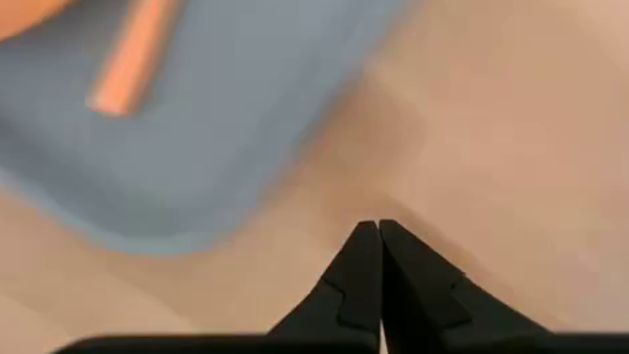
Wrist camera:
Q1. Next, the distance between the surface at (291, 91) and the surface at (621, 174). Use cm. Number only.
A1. 20.0

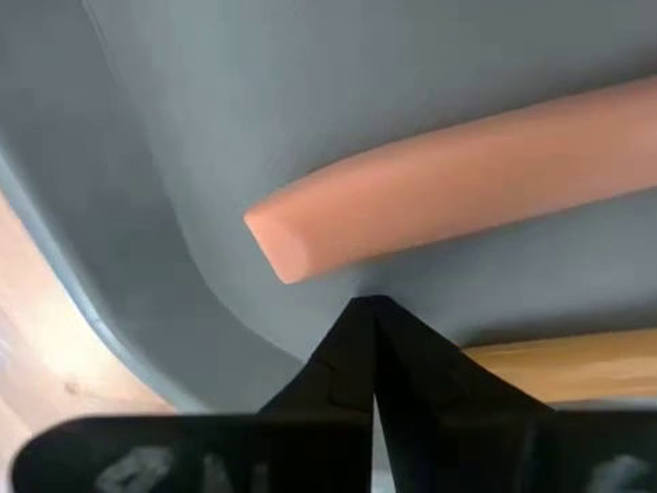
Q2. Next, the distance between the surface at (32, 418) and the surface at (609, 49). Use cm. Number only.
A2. 24.7

